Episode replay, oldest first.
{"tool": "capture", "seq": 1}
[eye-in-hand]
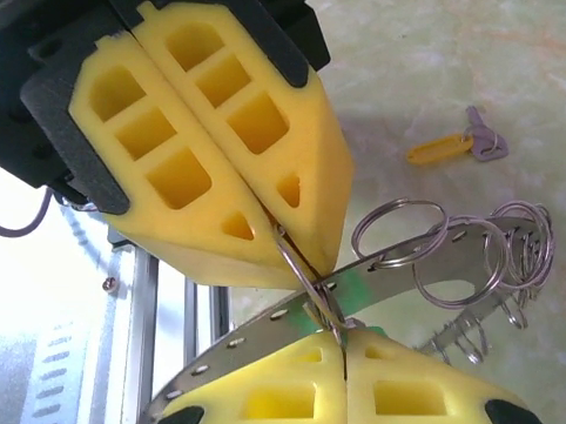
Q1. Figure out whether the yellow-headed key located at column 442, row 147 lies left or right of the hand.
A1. Right.

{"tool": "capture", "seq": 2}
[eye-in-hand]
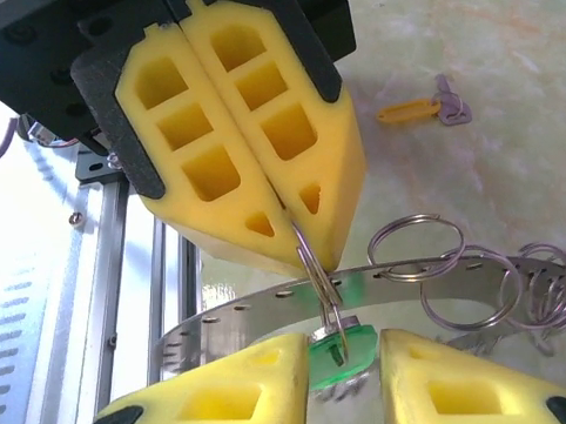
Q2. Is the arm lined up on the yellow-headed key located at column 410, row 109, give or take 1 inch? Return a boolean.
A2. False

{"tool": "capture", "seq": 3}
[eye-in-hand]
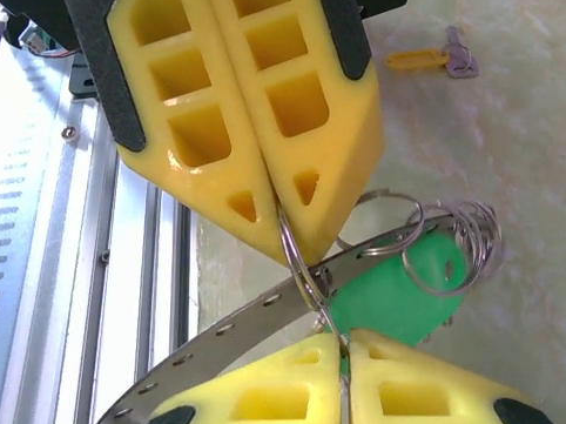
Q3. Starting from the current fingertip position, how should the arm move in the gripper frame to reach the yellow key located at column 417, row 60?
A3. 2.3 inches to the right, 0.2 inches up, 10.9 inches forward.

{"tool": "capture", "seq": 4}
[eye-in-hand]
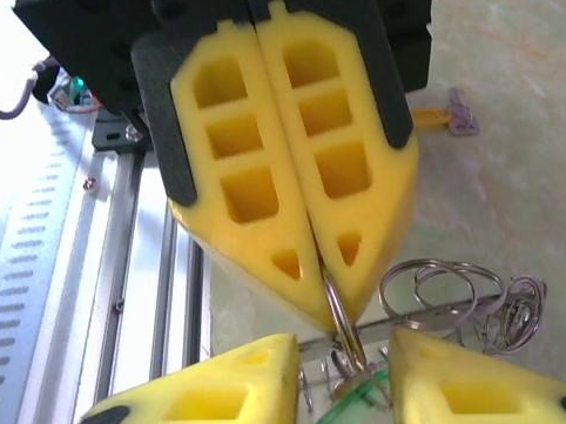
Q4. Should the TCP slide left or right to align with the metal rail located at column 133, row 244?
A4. Left.

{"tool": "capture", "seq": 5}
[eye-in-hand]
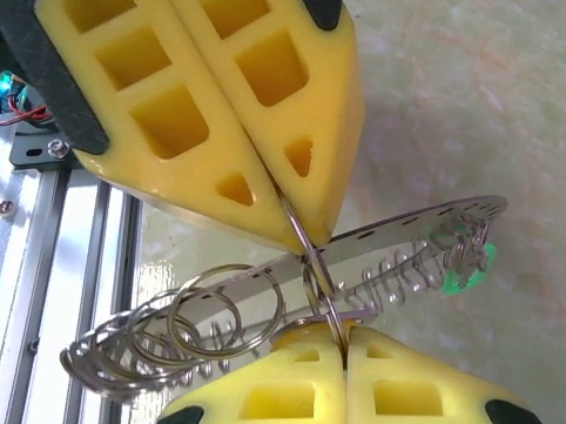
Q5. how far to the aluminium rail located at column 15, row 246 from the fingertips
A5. 11.2 inches.

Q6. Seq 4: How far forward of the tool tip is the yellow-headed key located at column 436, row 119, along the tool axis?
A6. 11.0 inches.

